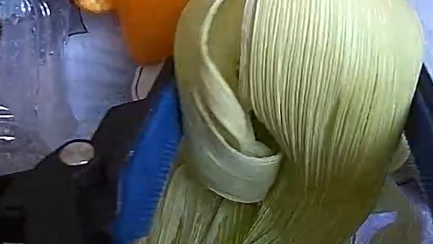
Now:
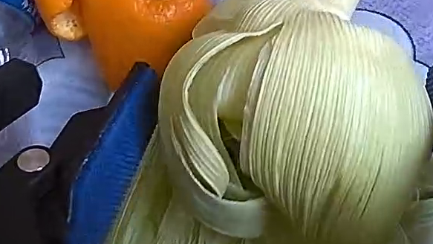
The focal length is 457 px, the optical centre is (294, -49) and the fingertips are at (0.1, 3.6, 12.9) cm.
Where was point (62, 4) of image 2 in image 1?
out of view
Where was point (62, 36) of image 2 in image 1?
[87, 8]
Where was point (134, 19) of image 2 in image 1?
out of view
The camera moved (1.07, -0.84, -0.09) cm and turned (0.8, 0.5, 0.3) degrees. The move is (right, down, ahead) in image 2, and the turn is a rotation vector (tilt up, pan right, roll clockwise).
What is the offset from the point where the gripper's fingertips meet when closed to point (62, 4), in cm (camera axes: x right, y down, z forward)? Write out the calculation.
Same point in image 1: out of view, so can't triangulate
Depth by eye ≈ 14.6 cm
Right of the camera ≈ -8.2 cm
Down from the camera ≈ 1.9 cm
From the fingertips = (right, down, depth) - fingertips = (-8.2, 1.9, 14.6) - (0.1, 3.6, 12.9) = (-8.3, -1.7, 1.7) cm
Between the fingers? no
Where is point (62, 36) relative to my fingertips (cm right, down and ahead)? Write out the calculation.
Same point in image 1: (87, 8)
Lens distortion: too large to triangulate
Depth by eye ≈ 15.3 cm
Right of the camera ≈ -8.7 cm
Down from the camera ≈ 3.2 cm
From the fingertips = (right, down, depth) - fingertips = (-8.7, 3.2, 15.3) - (0.1, 3.6, 12.9) = (-8.8, -0.4, 2.4) cm
Between the fingers? no
